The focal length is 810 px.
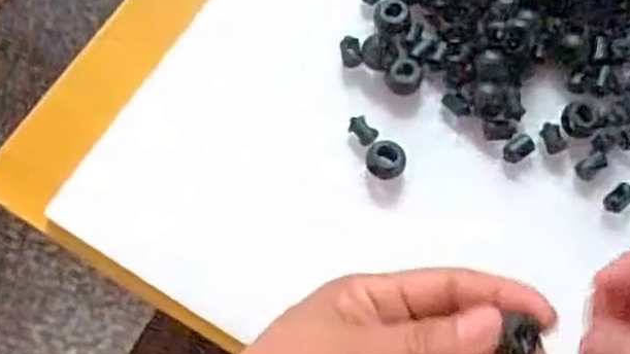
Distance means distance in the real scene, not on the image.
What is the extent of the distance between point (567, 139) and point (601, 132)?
0.056 feet

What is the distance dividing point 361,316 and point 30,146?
18.8 cm

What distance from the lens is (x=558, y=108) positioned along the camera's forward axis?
0.382 metres

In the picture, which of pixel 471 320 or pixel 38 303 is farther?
pixel 38 303

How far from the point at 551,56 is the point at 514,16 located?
0.026 metres

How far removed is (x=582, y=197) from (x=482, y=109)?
0.061 meters

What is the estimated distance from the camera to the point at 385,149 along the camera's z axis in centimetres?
37.1

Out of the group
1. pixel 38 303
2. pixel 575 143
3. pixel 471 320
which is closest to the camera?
pixel 471 320

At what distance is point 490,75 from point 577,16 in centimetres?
5.4

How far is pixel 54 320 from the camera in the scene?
33.66 inches

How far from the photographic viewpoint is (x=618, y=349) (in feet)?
0.799

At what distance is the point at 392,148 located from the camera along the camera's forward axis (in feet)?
1.219

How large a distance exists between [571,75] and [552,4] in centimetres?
3.5

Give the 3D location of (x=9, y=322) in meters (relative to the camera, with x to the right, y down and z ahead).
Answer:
(-0.320, 0.153, 0.856)

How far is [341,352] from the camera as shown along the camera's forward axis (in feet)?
0.873

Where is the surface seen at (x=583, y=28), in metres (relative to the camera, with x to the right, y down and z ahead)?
(0.129, -0.072, 0.389)

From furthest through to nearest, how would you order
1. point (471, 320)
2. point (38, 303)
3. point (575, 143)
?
point (38, 303) → point (575, 143) → point (471, 320)

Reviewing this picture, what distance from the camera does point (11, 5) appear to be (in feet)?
3.414

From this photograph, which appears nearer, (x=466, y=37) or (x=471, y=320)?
(x=471, y=320)

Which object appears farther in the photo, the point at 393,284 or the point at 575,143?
the point at 575,143

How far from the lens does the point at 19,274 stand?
2.866ft

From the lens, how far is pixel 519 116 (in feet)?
1.246

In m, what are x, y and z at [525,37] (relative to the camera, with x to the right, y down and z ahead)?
(0.100, -0.066, 0.383)
